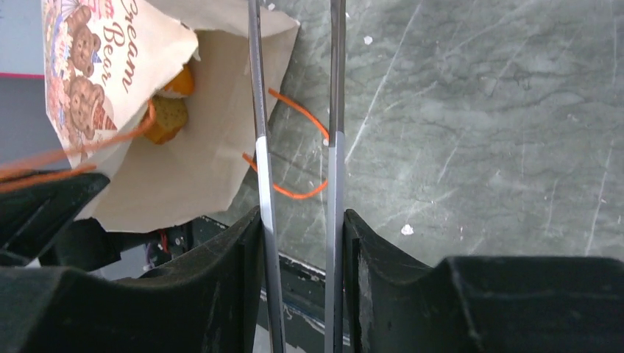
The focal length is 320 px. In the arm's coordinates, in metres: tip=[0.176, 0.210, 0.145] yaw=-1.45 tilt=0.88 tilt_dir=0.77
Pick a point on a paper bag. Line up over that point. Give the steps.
Paper bag: pixel (199, 162)
Going straight down, the gripper lands at: (412, 169)
Offset right in the image ≈ -0.234 m
Offset up in the image ≈ -0.012 m (measured in the arm's xy plane; from this camera angle, the point appears above the landing spot)
Image right, in the arm's axes = (cos(yaw), sin(yaw)) = (cos(-1.45), sin(-1.45)) = (0.121, -0.993)
Image up, in the arm's axes = (-sin(yaw), cos(yaw)) = (0.993, 0.121)
Move = offset right · image right + offset up · image up = -0.234 · (0.121, -0.993) + (-0.012) · (0.993, 0.121) = (-0.040, 0.231) m
New position = tip + move = (0.176, 0.210) + (-0.040, 0.231) = (0.136, 0.441) m
Distance to move = √((-0.040)² + 0.231²) = 0.234 m
Already lined up (within 0.02 m)? 0.234 ≥ 0.02, so no
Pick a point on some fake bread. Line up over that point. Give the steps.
Fake bread: pixel (170, 118)
Going straight down, the gripper lands at: (412, 169)
Offset right in the image ≈ -0.245 m
Offset up in the image ≈ 0.039 m
Image right, in the arm's axes = (cos(yaw), sin(yaw)) = (cos(-1.45), sin(-1.45)) = (0.121, -0.993)
Image up, in the arm's axes = (-sin(yaw), cos(yaw)) = (0.993, 0.121)
Move = offset right · image right + offset up · image up = -0.245 · (0.121, -0.993) + 0.039 · (0.993, 0.121) = (0.009, 0.248) m
New position = tip + move = (0.176, 0.210) + (0.009, 0.248) = (0.185, 0.458) m
Distance to move = √(0.009² + 0.248²) = 0.248 m
Already lined up (within 0.02 m)? 0.248 ≥ 0.02, so no
